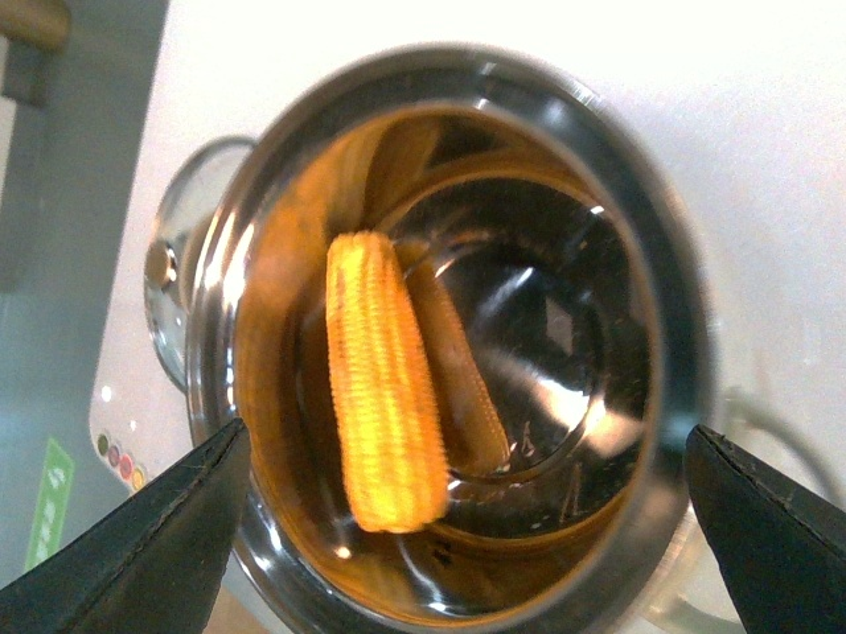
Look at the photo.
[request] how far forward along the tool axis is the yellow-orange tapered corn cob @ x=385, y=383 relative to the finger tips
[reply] About 11.9 centimeters, forward only.
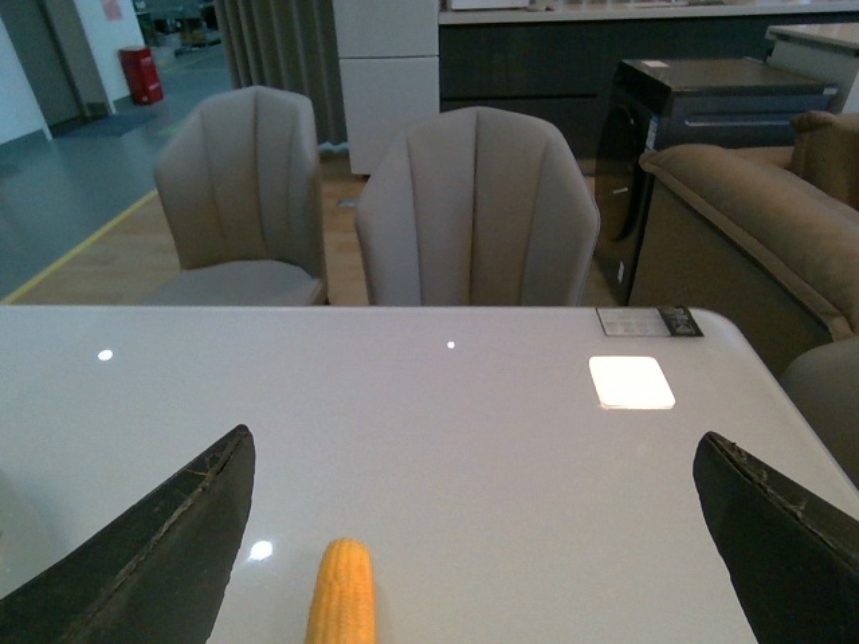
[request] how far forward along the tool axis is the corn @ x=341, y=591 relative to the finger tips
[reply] About 15.4 centimeters, forward only.
